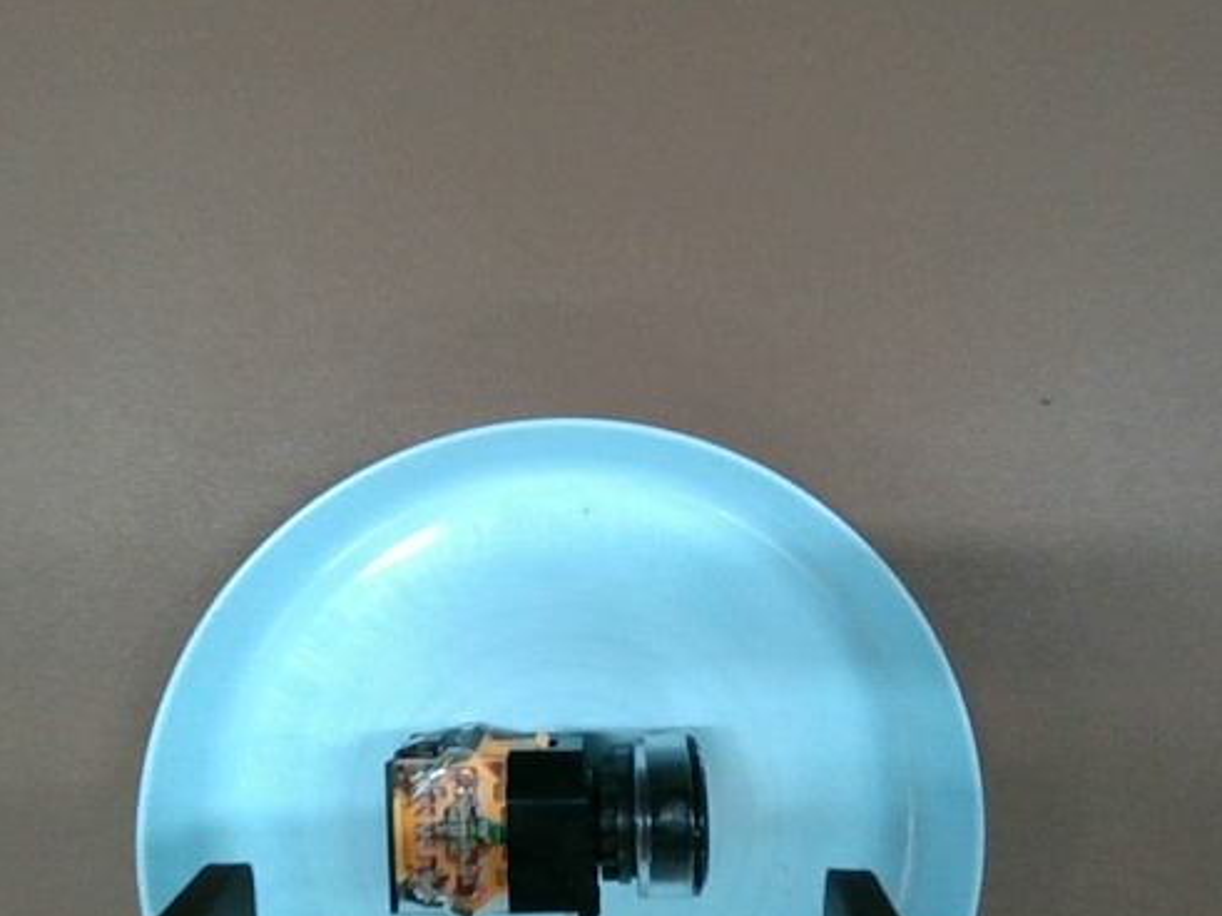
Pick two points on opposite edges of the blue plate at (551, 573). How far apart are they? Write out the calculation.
Actual span ≈ 18.5 cm
Edge pixels: (143, 782), (979, 782)
Span in pixels = 979 − 143 = 836 px
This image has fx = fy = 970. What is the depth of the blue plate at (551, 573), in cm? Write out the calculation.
Depth = focal length × actual span / span in pixels = 970 × 18.5 / 836 = 21.5 cm
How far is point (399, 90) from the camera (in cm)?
22.6
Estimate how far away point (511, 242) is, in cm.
22.8
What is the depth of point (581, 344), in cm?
23.0
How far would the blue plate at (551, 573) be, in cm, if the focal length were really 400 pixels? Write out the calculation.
Depth = focal length × actual span / span in pixels = 400 × 18.5 / 836 = 8.9 cm
